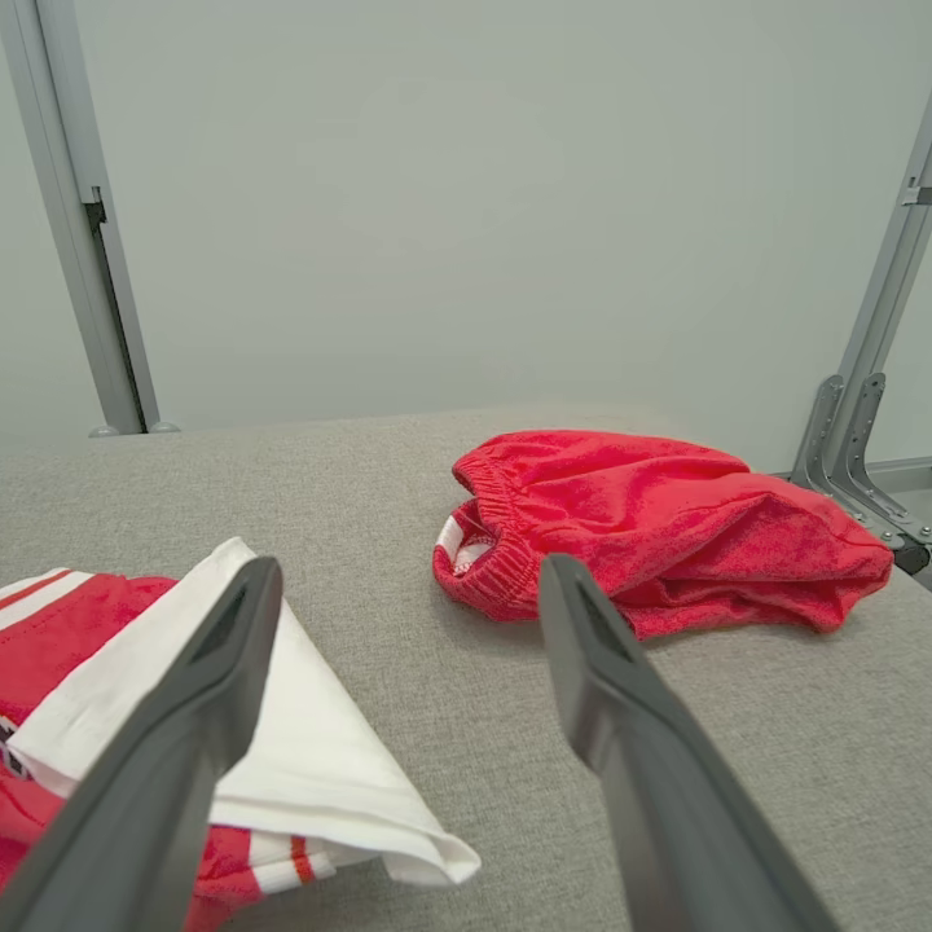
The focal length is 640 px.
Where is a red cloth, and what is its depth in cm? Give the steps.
Position in the image: (712, 548)
Endpoints: (453, 513), (890, 568)
Span in the image = sqrt((890 - 453)^2 + (568 - 513)^2) = 440 px
True span ≈ 18.3 cm
Depth = focal length * true span / span in the image = 640 * 18.3 / 440 = 26.6 cm
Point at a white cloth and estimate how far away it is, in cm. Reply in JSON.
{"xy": [315, 785], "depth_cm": 16.0}
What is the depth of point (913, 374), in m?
0.954
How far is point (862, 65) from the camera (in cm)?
72.0
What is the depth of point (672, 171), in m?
0.744
